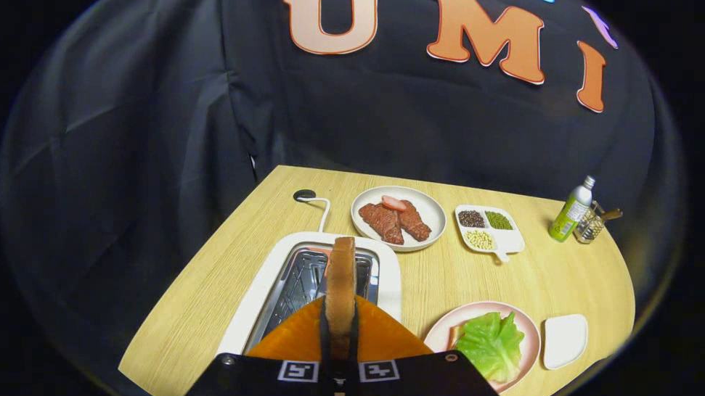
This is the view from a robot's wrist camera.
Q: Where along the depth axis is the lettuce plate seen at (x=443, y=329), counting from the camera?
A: about 26.8 centimeters
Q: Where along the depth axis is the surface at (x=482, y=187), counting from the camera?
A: about 71.2 centimeters
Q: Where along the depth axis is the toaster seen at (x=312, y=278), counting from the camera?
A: about 19.7 centimeters
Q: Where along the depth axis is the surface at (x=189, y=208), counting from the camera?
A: about 69.2 centimeters
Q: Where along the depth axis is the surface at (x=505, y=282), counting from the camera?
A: about 34.9 centimeters
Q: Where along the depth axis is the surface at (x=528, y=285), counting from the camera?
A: about 33.5 centimeters
